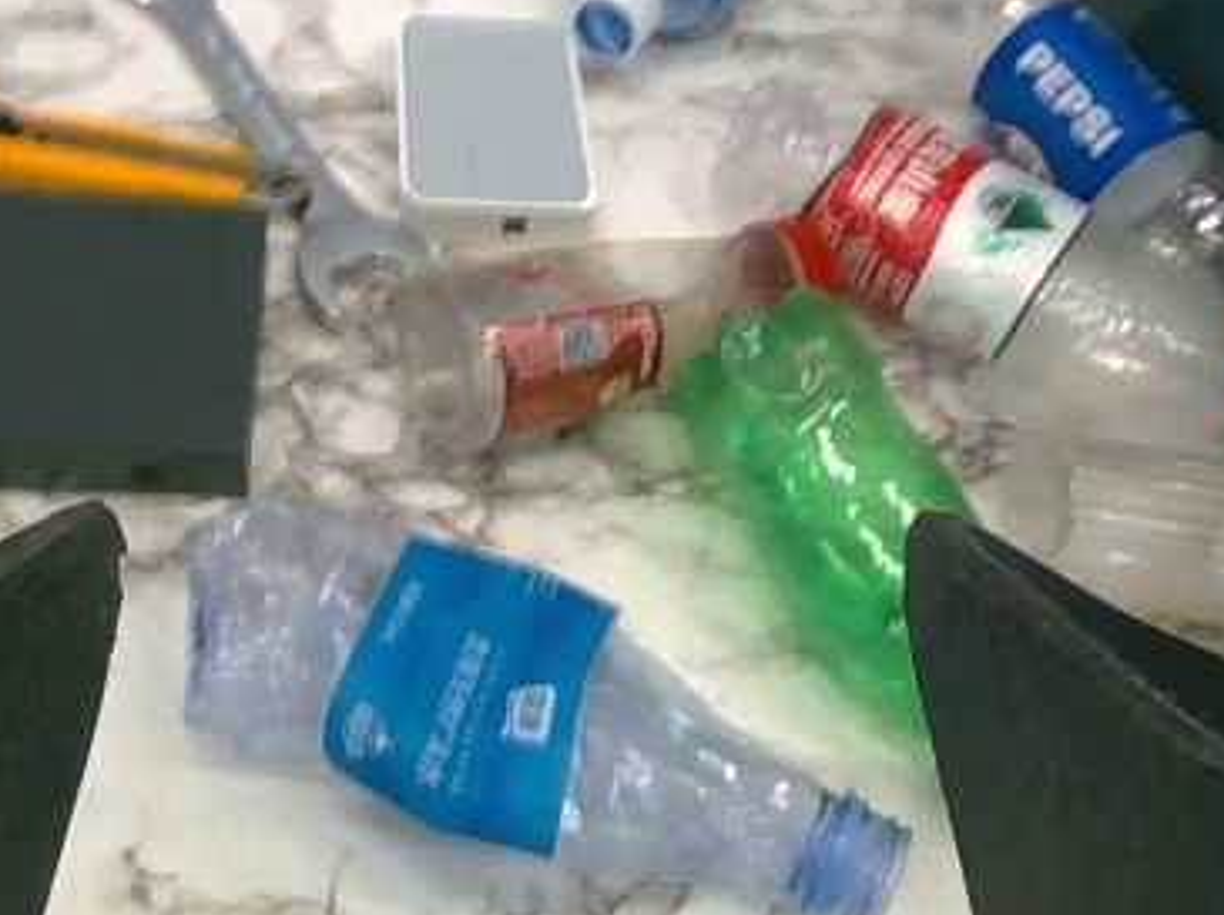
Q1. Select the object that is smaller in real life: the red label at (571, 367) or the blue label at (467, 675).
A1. The red label

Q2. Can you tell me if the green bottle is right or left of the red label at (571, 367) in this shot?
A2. Right

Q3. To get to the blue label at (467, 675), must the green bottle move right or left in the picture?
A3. Left

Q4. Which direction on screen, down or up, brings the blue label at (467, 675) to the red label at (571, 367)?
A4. Up

